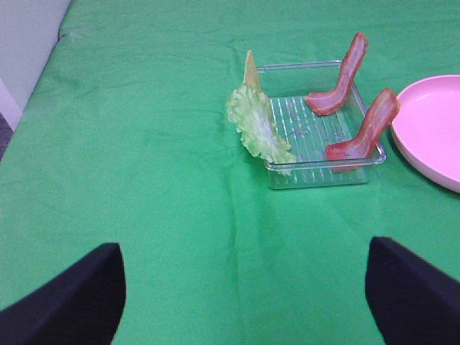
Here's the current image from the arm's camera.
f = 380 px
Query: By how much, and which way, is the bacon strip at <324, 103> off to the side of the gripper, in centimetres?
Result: 12.1 centimetres to the right
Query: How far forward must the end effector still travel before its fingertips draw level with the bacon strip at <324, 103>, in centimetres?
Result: 43.1 centimetres
